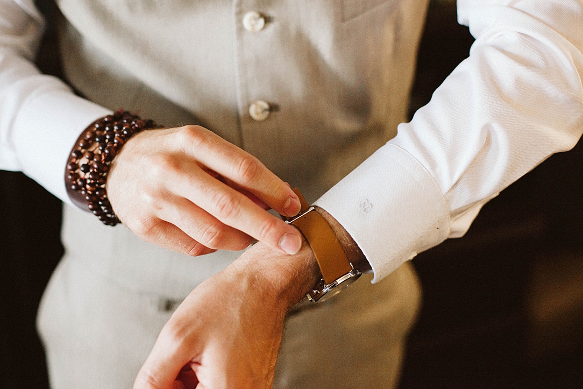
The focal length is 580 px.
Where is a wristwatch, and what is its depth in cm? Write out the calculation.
Pixel: (324, 252)
Edges: (296, 188), (339, 291)
Span in the image = √((339 − 296)² + (291 − 188)²) = 112 px
Actual span ≈ 7.8 cm
Depth = focal length × actual span / span in the image = 580 × 7.8 / 112 = 40.4 cm
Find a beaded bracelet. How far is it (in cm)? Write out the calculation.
Pixel: (99, 161)
Edges: (80, 207), (120, 109)
Span in the image = √((120 − 80)² + (207 − 109)²) = 106 px
Actual span ≈ 7.9 cm
Depth = focal length × actual span / span in the image = 580 × 7.9 / 106 = 43.2 cm
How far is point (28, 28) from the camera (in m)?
0.515
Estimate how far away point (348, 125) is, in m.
0.504
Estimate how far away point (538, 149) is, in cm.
40.3
